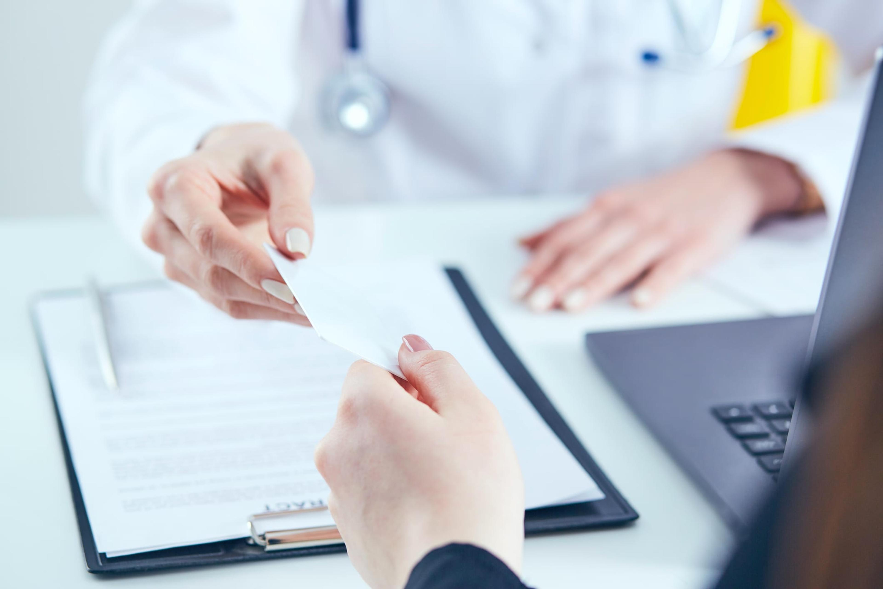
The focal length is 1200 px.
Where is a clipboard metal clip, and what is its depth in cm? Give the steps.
Position in the image: (290, 532)
Edges: (248, 531), (339, 532)
Size in pixels = sqrt((339 - 248)^2 + (532 - 531)^2) = 91 px
Real size ≈ 3.9 cm
Distance = focal length * real size / size in pixels = 1200 * 3.9 / 91 = 51.4 cm
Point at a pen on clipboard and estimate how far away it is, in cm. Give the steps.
Position in the image: (101, 335)
Edges: (89, 278), (112, 390)
Size in pixels = sqrt((112 - 89)^2 + (390 - 278)^2) = 114 px
Real size ≈ 6.2 cm
Distance = focal length * real size / size in pixels = 1200 * 6.2 / 114 = 65.3 cm
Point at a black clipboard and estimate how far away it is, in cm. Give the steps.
Position in the image: (248, 550)
Edges: (80, 524), (579, 444)
Size in pixels = sqrt((579 - 80)^2 + (524 - 444)^2) = 505 px
Real size ≈ 22.5 cm
Distance = focal length * real size / size in pixels = 1200 * 22.5 / 505 = 53.5 cm
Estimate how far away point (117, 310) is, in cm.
69.5
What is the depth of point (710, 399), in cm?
61.3
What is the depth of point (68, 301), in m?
0.711
